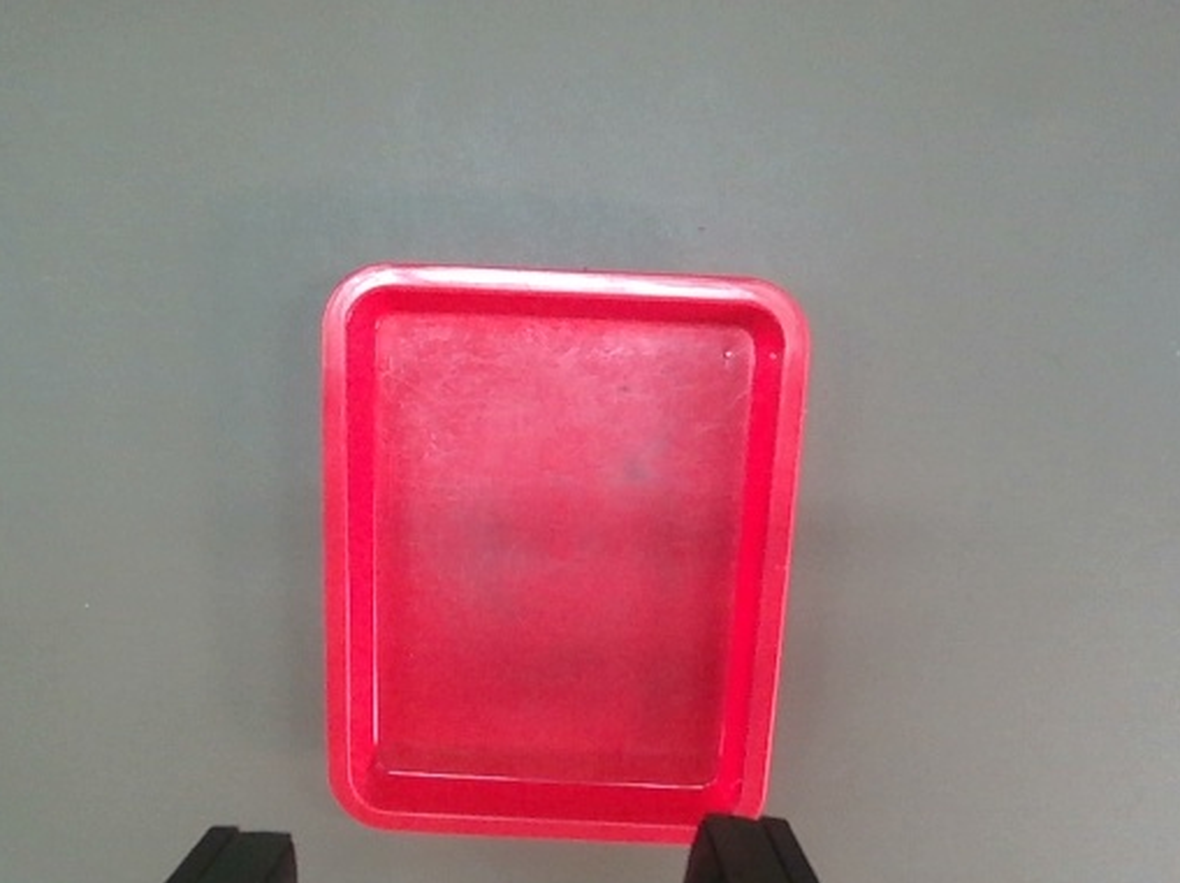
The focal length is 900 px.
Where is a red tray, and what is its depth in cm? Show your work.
Position in the image: (562, 448)
Edges: (546, 835), (567, 274)
Size in the image = √((567 − 546)² + (835 − 274)²) = 561 px
Real size ≈ 32.9 cm
Depth = focal length × real size ÷ size in the image = 900 × 32.9 ÷ 561 = 52.8 cm
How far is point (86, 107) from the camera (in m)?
0.49
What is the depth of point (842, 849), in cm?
57.6
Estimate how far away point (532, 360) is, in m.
0.51
